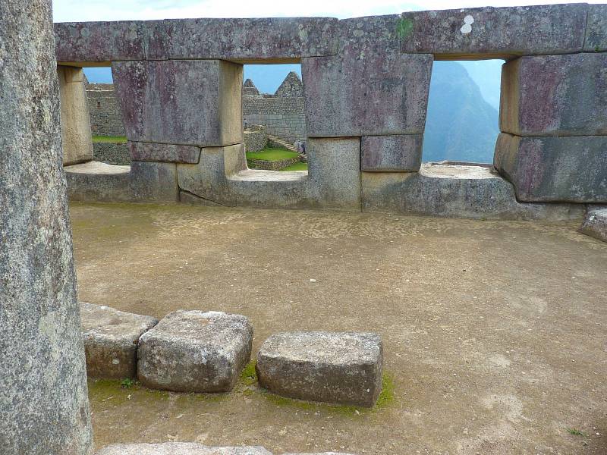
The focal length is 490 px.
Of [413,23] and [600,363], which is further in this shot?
[413,23]

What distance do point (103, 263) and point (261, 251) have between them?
1487mm

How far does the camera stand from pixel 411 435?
2275 millimetres

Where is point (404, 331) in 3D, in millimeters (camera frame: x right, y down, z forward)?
(669, 689, 3273)

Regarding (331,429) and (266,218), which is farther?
(266,218)

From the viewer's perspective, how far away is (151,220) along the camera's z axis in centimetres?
612

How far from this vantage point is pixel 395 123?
600cm

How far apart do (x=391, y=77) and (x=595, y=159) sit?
250 centimetres

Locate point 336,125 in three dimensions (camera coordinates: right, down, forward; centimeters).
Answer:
(41, -127, 614)

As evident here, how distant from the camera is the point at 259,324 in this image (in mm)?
3375

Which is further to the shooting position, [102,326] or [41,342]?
[102,326]

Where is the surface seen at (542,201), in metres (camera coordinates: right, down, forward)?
(2.84, -0.31, 5.85)

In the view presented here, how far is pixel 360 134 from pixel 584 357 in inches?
152

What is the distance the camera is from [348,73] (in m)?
5.94

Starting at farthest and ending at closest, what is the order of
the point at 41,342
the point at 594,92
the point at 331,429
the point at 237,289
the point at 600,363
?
the point at 594,92
the point at 237,289
the point at 600,363
the point at 331,429
the point at 41,342

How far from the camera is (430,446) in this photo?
2205 millimetres

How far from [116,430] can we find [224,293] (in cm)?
165

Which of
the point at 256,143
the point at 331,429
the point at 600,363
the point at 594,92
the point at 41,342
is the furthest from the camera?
the point at 256,143

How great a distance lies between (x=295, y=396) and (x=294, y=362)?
0.18 meters

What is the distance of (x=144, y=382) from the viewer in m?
2.68

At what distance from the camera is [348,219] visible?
6.04m

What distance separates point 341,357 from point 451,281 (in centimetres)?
190

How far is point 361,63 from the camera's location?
5.88 metres
